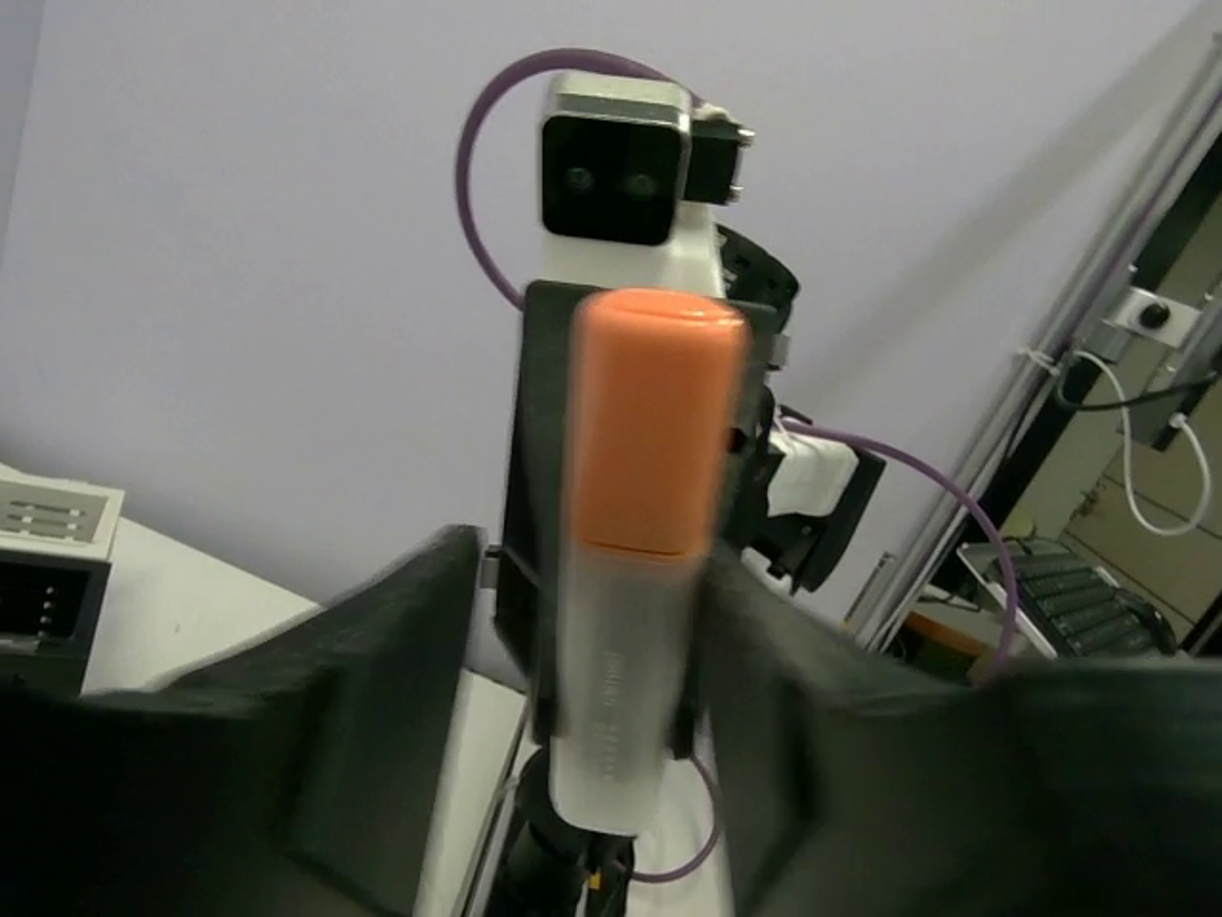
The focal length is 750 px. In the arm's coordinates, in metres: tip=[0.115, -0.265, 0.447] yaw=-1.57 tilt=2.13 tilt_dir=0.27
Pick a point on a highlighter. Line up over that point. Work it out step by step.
Highlighter: at (659, 354)
Where the gripper would land: (547, 623)
Gap right in the picture ≈ -0.005 m, after correcting for the viewing angle (in raw pixels, the point is right of the landing spot)
Gap up in the picture ≈ -0.032 m, after correcting for the viewing angle (in raw pixels, the point is above the landing spot)
Picture right, in the arm's axes = (cos(yaw), sin(yaw)) = (cos(-1.57), sin(-1.57)) = (0.001, -1.000)
Picture up, in the arm's axes = (-sin(yaw), cos(yaw)) = (1.000, 0.001)
Move = gap right × picture right + gap up × picture up = -0.005 × (0.001, -1.000) + (-0.032) × (1.000, 0.001) = (-0.032, 0.005) m
Target = tip + move = (0.115, -0.265) + (-0.032, 0.005) = (0.083, -0.260) m
Distance to move = √((-0.032)² + 0.005²) = 0.032 m
Lined up already (within 0.02 m)? 0.032 ≥ 0.02, so no
